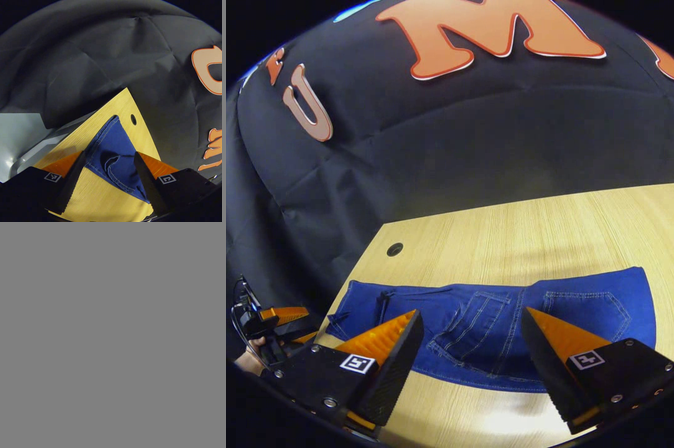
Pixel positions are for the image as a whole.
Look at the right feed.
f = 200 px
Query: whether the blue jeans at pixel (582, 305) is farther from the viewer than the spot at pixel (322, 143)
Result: no
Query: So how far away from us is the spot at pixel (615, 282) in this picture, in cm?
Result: The camera is 19 cm from the spot at pixel (615, 282).
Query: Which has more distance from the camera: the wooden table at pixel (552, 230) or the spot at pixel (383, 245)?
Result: My answer is the spot at pixel (383, 245).
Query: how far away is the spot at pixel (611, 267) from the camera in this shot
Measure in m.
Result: It's about 0.24 m away.
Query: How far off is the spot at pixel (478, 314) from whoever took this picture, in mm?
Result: Close to 260 mm.
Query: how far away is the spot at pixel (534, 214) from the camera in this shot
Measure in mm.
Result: That's 426 mm.
